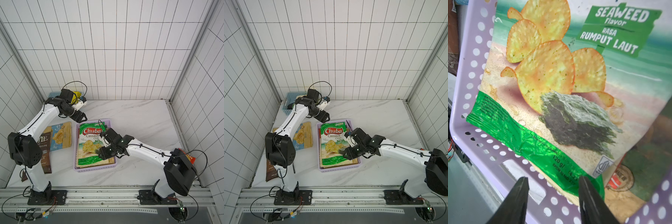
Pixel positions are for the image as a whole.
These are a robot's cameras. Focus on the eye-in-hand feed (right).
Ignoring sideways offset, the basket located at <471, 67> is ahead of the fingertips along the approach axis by 122 mm.
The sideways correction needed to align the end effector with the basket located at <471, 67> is 118 mm to the left.
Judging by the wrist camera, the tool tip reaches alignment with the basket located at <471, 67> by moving up.
